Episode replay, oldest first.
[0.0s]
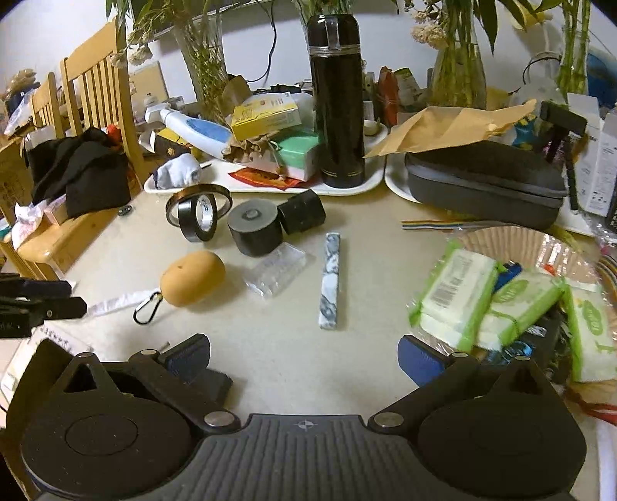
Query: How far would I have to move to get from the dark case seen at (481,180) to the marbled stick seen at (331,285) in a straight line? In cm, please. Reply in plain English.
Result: My estimate is 19.5 cm.
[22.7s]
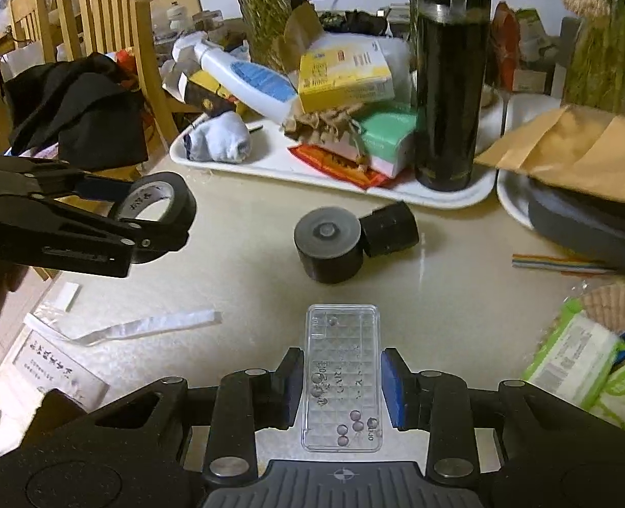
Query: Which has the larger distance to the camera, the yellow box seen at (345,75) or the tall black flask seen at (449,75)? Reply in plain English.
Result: It would be the yellow box.
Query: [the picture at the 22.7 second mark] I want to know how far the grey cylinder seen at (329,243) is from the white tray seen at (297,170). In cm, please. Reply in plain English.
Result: Straight line: 15.9 cm.
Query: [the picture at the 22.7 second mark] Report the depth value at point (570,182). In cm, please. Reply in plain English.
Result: Roughly 22.9 cm.
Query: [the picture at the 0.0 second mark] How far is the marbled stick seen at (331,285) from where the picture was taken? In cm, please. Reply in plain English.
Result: Somewhere near 27.4 cm.
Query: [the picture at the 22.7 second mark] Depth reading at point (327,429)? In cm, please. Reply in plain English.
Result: Maybe 12.5 cm.
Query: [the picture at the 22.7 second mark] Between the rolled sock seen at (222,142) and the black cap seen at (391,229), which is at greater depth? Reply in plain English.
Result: The rolled sock is farther.
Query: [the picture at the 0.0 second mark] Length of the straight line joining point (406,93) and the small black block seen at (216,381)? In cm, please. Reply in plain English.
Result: Straight line: 77.5 cm.
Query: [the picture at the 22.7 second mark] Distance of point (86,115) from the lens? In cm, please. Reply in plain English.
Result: It's roughly 62.2 cm from the lens.
